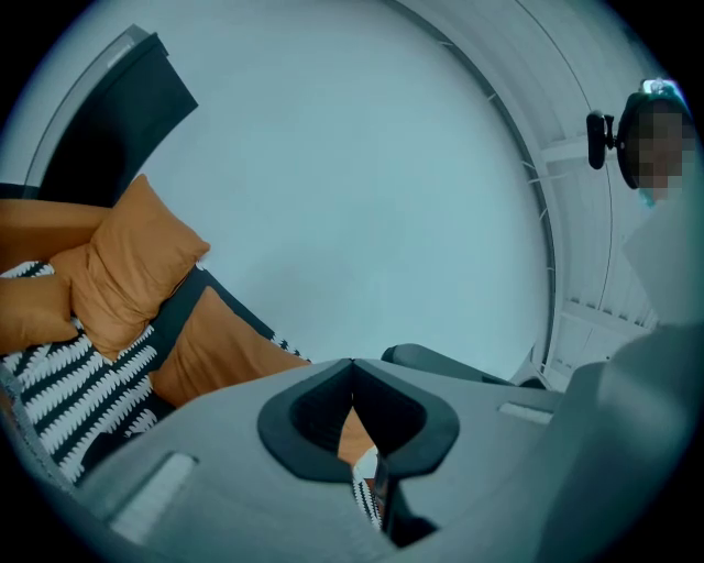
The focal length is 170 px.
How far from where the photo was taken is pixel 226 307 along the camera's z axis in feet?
1.43

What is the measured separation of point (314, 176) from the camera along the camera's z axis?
561mm

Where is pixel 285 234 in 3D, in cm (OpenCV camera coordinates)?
(-24.5, -16.7, 57.7)

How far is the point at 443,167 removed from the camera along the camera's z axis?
0.70 metres

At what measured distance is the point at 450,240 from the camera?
0.78m

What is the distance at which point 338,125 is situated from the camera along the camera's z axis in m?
0.53

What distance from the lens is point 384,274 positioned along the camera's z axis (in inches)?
28.05

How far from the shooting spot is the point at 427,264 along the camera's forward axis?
2.513 ft

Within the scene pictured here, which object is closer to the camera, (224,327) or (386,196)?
(224,327)

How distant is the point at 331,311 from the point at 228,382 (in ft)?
1.45

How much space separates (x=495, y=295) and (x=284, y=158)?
4.899 ft

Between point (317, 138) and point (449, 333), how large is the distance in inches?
47.43

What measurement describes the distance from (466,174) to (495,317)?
1.05 meters

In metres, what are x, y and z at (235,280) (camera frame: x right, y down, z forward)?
(-0.436, 0.004, 0.550)

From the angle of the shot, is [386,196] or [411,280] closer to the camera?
[386,196]

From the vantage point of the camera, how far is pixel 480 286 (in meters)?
0.91

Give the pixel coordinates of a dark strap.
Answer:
(380, 495)

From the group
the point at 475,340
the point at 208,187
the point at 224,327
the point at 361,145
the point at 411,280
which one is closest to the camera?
the point at 224,327
